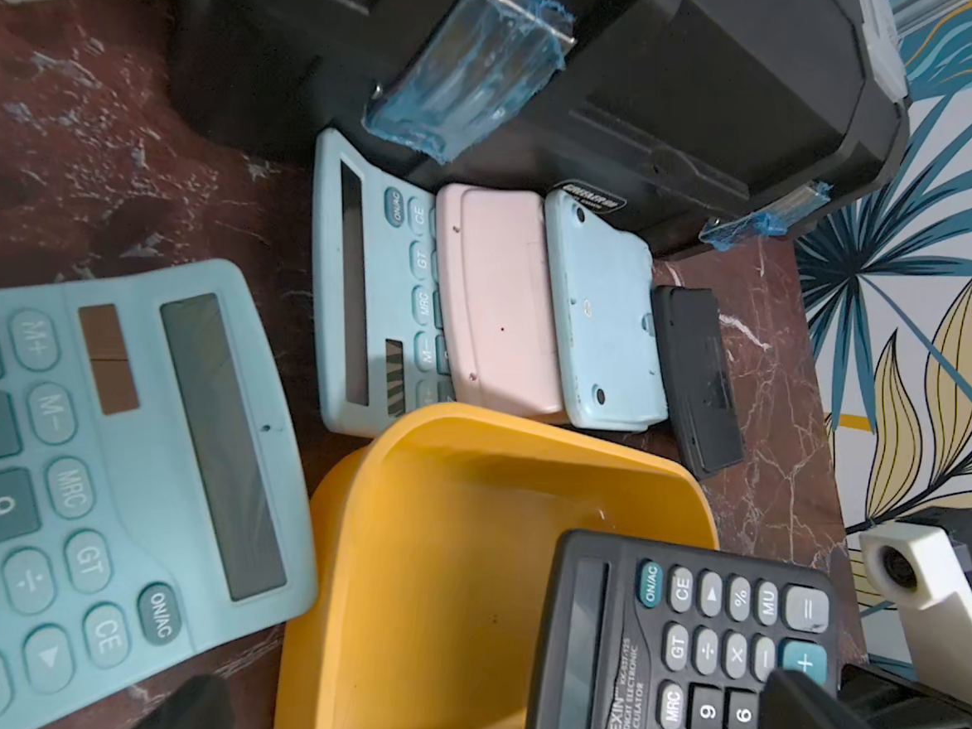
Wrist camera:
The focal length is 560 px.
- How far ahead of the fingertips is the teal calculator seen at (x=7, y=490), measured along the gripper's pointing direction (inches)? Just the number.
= 2.7
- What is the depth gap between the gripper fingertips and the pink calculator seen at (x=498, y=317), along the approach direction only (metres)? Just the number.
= 0.205
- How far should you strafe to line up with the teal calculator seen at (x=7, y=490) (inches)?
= 5.5 to the left
